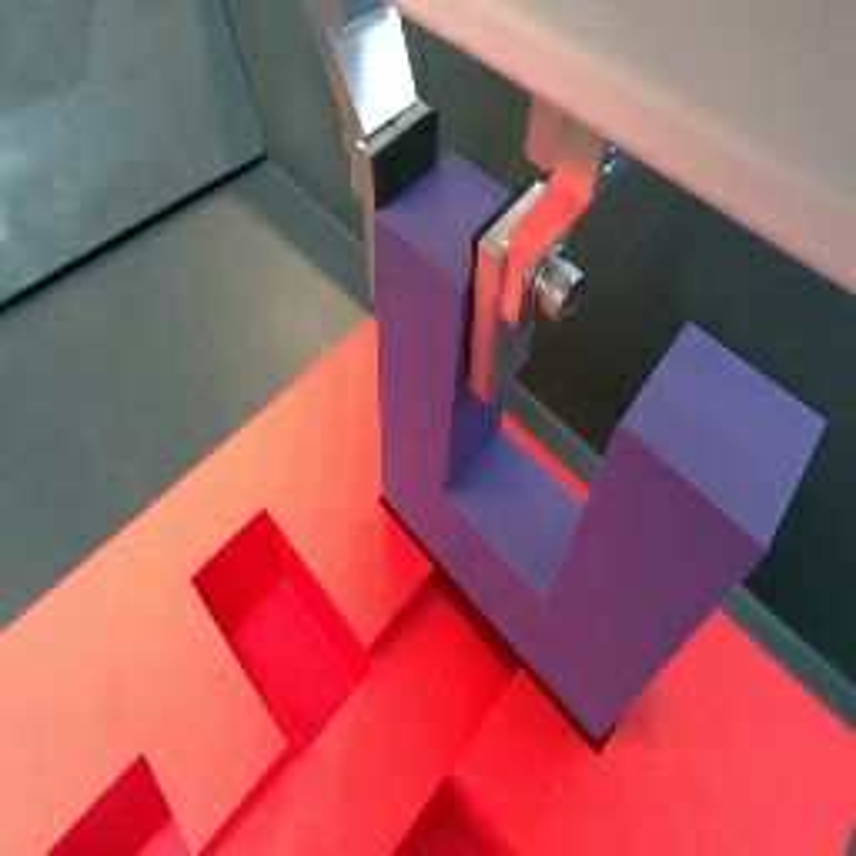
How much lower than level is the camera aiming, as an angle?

51°

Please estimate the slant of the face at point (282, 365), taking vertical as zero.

90°

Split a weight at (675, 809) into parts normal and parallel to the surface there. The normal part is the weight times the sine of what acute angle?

90°

